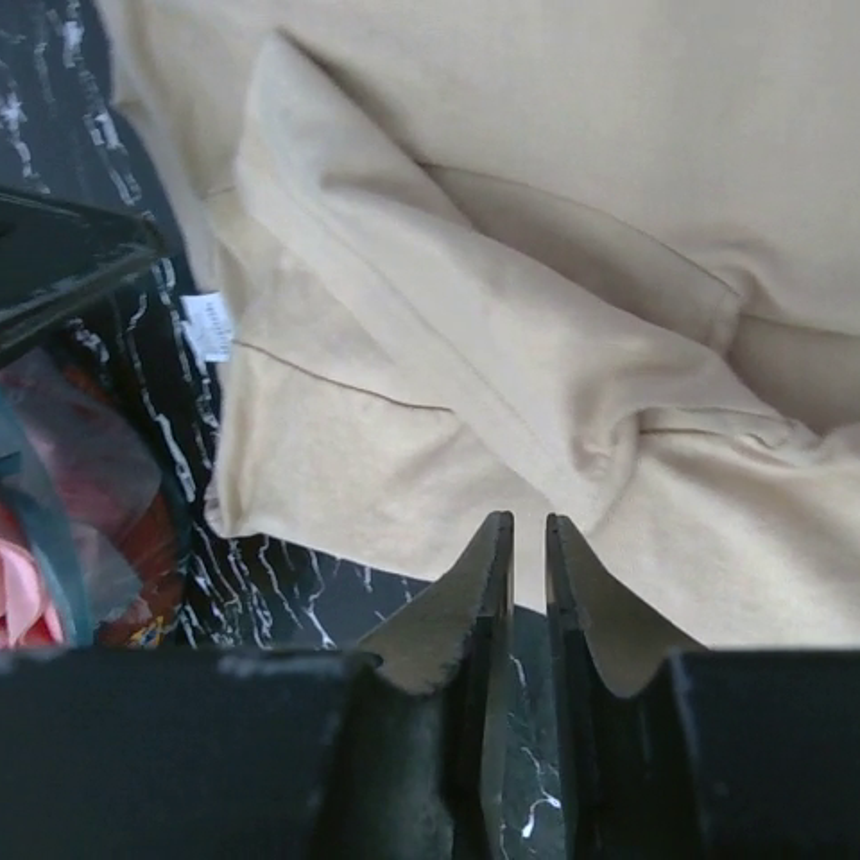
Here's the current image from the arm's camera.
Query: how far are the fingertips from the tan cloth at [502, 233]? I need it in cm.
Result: 10.2
